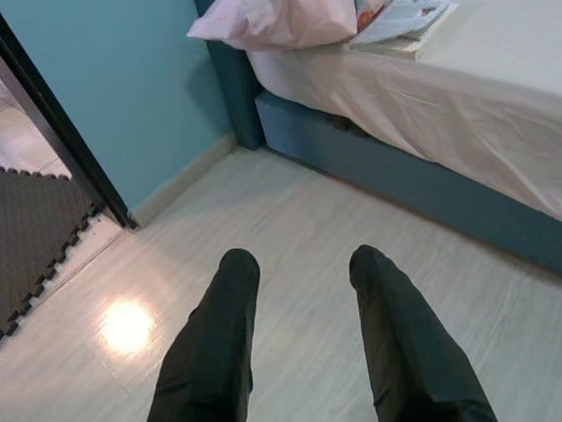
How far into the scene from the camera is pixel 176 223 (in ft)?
3.835

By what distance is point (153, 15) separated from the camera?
91.1 cm

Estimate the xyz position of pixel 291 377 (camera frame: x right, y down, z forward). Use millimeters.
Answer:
(21, 349, 836)

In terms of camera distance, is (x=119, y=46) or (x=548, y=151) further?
(x=119, y=46)

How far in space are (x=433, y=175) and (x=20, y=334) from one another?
108.6 cm

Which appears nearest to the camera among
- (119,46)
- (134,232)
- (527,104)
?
(527,104)

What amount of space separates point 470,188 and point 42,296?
1.115 meters

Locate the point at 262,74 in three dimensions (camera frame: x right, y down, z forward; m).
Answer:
(-0.047, -0.353, 1.022)

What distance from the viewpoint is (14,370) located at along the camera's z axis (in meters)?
0.941

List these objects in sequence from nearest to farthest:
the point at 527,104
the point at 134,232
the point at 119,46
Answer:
the point at 527,104 → the point at 119,46 → the point at 134,232

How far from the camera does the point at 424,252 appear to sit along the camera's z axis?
0.967m

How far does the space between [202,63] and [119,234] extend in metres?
0.554

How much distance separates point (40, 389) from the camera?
0.905 m

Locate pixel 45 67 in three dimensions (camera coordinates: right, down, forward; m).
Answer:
(-0.485, -0.294, 0.801)

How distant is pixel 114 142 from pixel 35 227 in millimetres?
472

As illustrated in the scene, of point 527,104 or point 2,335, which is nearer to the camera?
point 527,104

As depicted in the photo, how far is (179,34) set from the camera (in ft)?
3.244

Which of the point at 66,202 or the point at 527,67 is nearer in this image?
the point at 527,67

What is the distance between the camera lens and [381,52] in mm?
778

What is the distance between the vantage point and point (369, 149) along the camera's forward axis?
0.955 metres

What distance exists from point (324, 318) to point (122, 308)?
1.700ft

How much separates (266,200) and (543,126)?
0.706 m

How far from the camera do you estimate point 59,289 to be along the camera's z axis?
1078 millimetres
